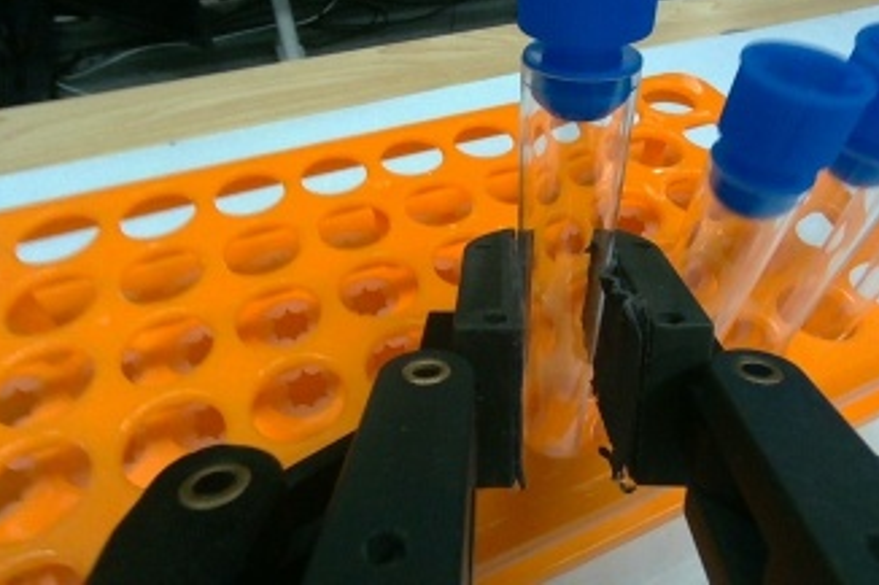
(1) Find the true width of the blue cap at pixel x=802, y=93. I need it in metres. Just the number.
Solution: 0.014
